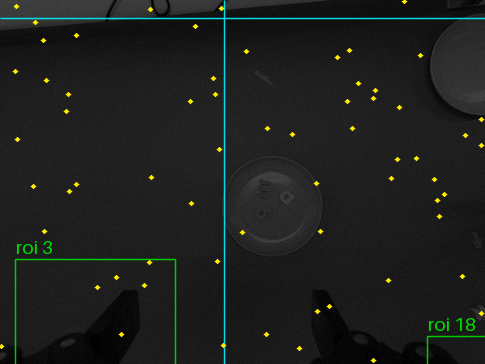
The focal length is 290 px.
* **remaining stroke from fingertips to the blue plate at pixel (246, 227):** 16.9 in
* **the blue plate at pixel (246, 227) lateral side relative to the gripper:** right
